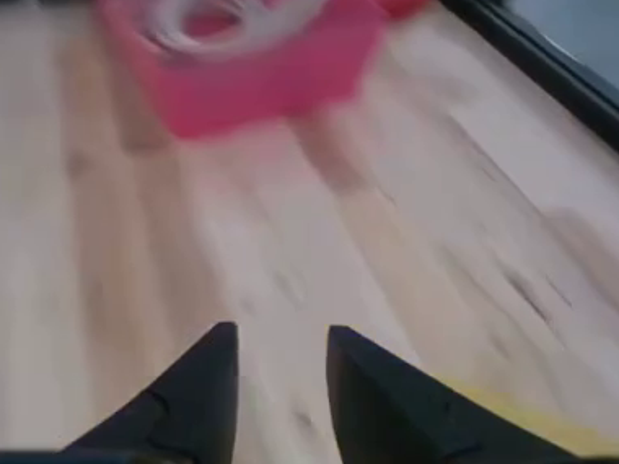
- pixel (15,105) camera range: 16.1 in.
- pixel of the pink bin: (258,33)
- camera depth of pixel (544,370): 11.4 in.
